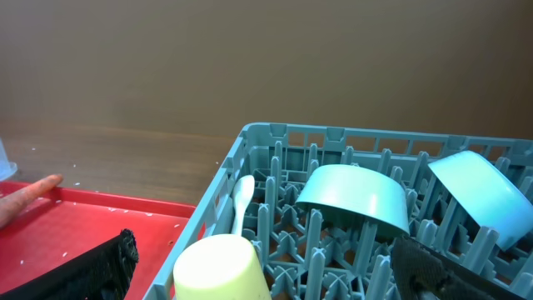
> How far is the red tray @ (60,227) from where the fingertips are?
The gap is 0.390 meters.
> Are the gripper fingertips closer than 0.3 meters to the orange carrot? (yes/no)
No
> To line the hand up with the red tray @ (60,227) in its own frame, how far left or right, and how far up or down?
Move 0.277 meters to the left and 0.176 meters down.
